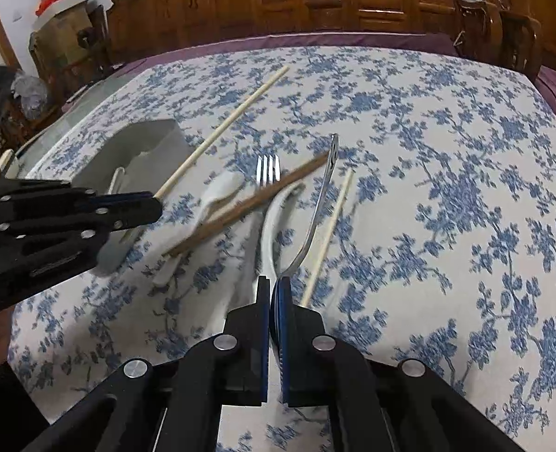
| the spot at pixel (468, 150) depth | 28cm |
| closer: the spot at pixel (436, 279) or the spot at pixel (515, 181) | the spot at pixel (436, 279) |
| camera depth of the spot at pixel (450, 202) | 24cm |
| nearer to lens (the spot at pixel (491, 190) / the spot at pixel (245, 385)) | the spot at pixel (245, 385) |
